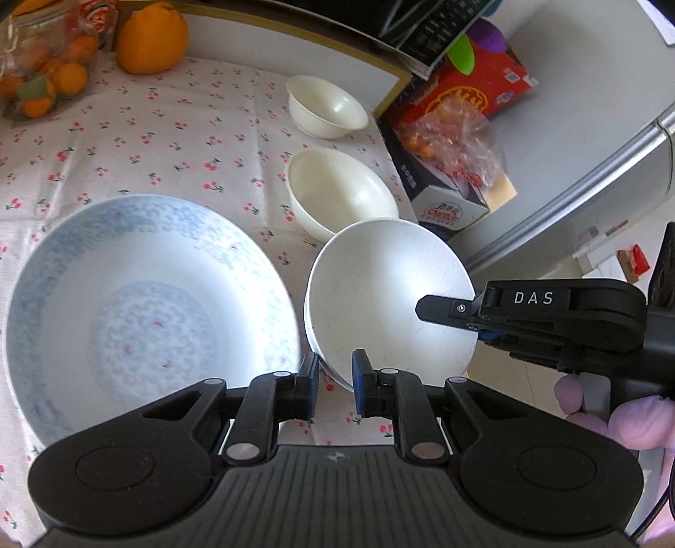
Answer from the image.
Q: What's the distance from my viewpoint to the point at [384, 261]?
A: 20 cm
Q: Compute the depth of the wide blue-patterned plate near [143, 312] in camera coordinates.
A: 16 cm
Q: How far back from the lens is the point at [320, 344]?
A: 17 cm
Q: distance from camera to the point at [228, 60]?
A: 35 cm
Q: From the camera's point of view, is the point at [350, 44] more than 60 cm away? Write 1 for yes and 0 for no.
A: 0
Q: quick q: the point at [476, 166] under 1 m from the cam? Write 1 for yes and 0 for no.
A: 1
